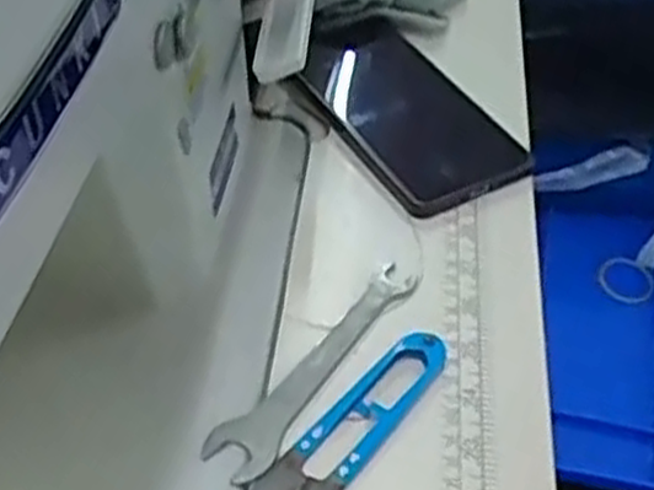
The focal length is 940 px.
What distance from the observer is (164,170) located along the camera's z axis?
39.0 cm

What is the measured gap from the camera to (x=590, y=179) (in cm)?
84.1

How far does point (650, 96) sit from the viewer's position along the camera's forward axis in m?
0.883

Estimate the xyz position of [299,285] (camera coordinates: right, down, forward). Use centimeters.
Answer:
(-1.3, 1.9, 44.7)

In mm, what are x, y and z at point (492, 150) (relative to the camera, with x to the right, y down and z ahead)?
(90, -52, 509)

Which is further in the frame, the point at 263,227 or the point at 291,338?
the point at 263,227

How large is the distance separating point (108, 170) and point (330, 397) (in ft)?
0.422

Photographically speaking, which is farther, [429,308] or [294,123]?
[294,123]

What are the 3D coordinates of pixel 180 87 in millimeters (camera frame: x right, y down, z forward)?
(-58, -62, 377)

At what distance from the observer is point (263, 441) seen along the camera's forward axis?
38.1 cm

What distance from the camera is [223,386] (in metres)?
0.407

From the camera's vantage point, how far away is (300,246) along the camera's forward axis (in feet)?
1.527

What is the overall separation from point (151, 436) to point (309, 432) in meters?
0.064

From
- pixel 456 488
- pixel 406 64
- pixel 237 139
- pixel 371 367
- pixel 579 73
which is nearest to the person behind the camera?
pixel 456 488

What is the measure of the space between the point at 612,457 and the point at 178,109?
46.5 cm

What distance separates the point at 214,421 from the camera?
15.38 inches

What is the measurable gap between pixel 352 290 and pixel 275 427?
0.280ft

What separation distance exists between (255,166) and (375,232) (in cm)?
8.0

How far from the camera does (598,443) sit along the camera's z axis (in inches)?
27.32

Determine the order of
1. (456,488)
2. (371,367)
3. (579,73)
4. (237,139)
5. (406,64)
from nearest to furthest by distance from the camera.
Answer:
(456,488)
(371,367)
(237,139)
(406,64)
(579,73)

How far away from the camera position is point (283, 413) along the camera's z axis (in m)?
0.390

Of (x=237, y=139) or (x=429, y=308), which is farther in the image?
(x=237, y=139)

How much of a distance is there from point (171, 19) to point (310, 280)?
146 millimetres
